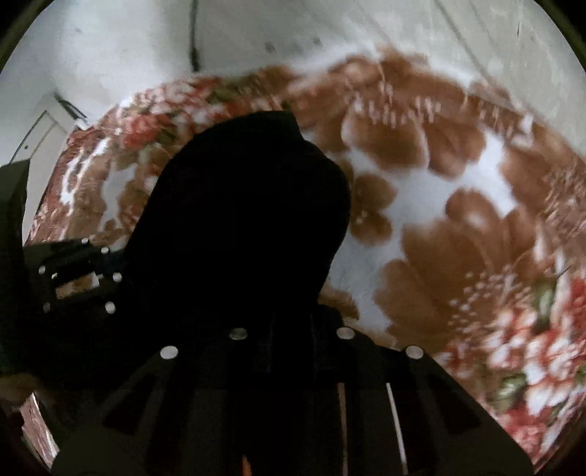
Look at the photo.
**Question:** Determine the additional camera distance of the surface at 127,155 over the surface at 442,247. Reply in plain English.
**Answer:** Around 4.8 in deeper.

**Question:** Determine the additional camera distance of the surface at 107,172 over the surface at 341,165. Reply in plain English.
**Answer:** Around 3.6 in deeper.

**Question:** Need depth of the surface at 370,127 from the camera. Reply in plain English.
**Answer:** Approximately 7.1 in.

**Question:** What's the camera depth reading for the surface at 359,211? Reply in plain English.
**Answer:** Close to 6.7 in.

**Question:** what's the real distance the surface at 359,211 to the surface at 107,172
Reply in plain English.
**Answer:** roughly 15.6 in

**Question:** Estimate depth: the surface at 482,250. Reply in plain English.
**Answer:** Somewhere near 5.3 in.

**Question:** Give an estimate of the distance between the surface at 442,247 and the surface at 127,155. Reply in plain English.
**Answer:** About 16.5 in apart.

